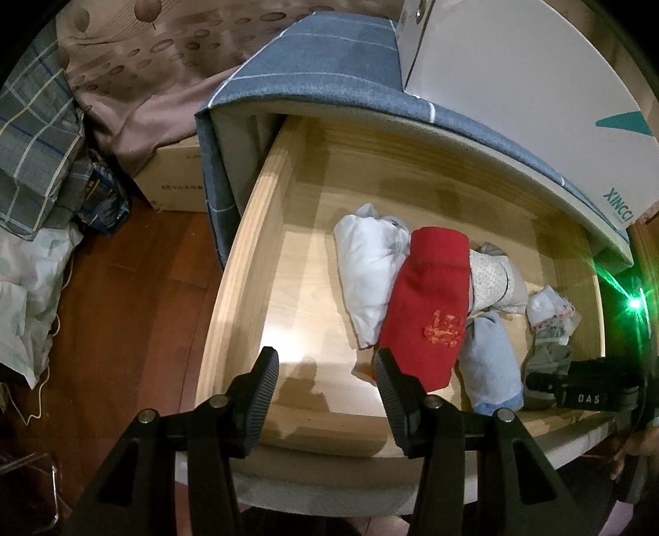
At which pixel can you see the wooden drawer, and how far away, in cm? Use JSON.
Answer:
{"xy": [231, 289], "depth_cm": 14.1}

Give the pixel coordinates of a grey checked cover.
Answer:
(313,62)

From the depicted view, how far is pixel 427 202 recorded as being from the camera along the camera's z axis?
10.77 inches

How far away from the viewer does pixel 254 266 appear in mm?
161

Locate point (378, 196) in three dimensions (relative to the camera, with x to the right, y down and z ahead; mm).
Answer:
(58, -96, 266)

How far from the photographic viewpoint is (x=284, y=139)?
0.619 ft

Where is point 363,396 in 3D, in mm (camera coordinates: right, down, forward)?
(33, 97, 202)

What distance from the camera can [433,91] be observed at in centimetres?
11.6

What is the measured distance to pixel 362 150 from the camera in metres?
0.28

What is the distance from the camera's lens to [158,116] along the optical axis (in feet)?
1.18

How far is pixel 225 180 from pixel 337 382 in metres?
0.19

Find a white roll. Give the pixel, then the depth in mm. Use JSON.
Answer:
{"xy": [371, 268], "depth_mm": 191}

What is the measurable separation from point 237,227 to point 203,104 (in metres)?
0.15

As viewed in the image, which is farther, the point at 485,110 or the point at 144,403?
the point at 144,403

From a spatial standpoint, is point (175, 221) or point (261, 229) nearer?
point (261, 229)

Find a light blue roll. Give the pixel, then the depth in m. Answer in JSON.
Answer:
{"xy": [490, 363], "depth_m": 0.170}

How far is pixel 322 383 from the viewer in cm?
20.1

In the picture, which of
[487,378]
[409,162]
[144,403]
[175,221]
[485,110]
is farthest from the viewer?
[175,221]

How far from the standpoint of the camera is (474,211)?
279 mm

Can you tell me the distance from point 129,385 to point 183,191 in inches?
19.36

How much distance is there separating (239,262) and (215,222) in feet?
0.43

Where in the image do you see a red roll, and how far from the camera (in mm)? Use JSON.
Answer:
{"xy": [428, 313], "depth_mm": 165}
